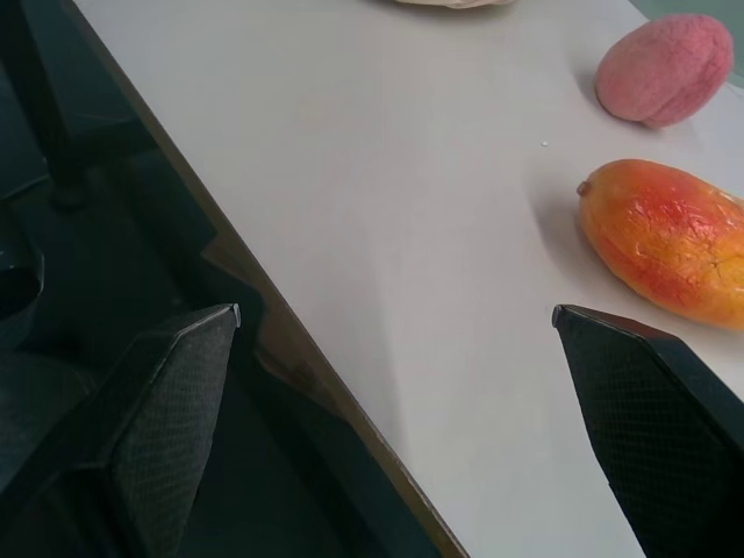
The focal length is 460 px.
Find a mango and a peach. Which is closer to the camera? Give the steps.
Mango: at (663, 227), depth ≈ 20.5 cm
Peach: at (665, 69), depth ≈ 28.4 cm
Comparison: 20.5 < 28.4
Answer: mango
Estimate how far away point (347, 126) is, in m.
0.240
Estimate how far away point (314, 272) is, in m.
0.188
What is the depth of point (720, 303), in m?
0.204
